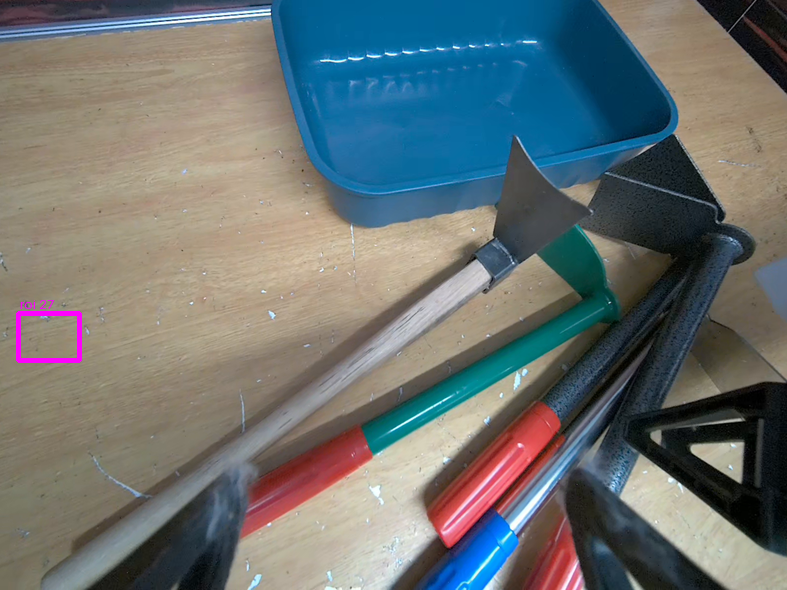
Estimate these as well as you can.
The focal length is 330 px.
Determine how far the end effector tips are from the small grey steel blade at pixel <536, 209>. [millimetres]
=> ~188 mm.
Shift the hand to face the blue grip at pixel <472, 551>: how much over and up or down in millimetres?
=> Right 49 mm, down 141 mm.
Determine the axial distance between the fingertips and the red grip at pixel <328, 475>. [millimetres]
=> ~83 mm.
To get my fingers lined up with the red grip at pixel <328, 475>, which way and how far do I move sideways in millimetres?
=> Left 44 mm.
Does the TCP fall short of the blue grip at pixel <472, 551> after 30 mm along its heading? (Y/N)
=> Y.
